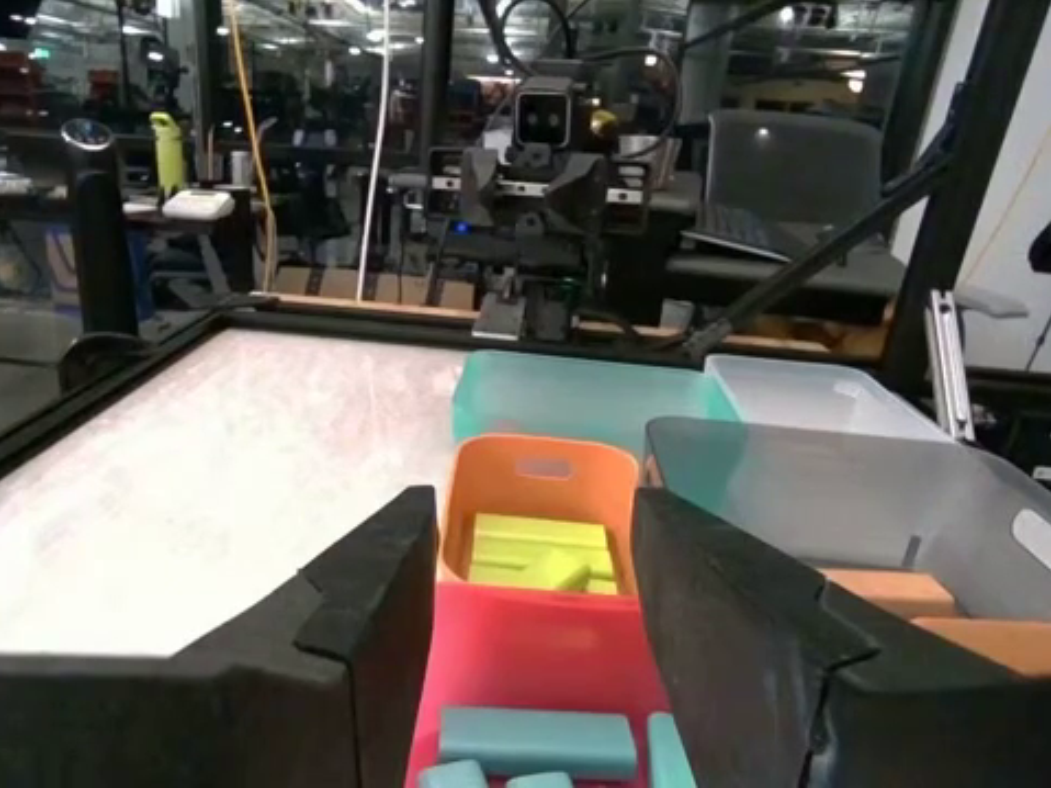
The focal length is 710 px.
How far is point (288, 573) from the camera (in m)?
0.389
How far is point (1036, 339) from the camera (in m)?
3.111
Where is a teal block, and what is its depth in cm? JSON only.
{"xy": [521, 743], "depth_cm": 27.2}
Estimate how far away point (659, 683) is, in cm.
28.8
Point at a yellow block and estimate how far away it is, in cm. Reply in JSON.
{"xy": [505, 554], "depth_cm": 38.4}
